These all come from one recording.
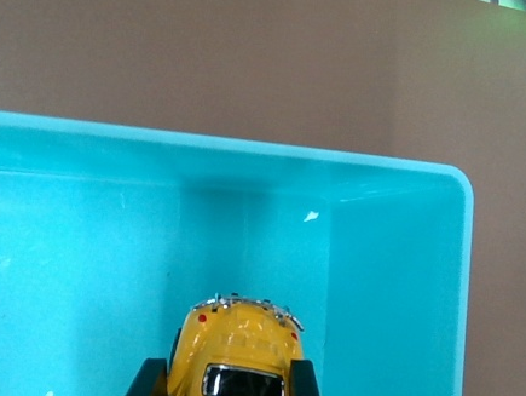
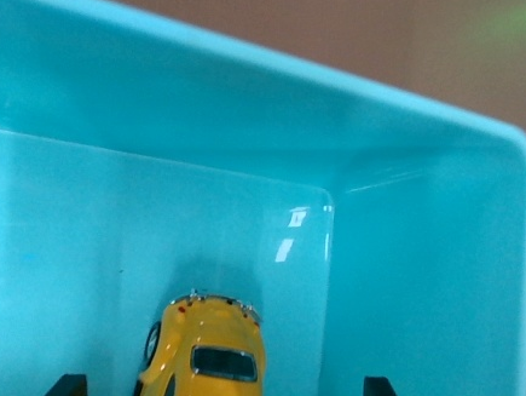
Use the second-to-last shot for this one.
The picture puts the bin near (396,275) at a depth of 22.9 cm.
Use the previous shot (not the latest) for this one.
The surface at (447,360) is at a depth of 19.8 cm.
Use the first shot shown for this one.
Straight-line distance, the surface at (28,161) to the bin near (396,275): 17.6 cm.
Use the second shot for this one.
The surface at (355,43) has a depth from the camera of 24.5 cm.
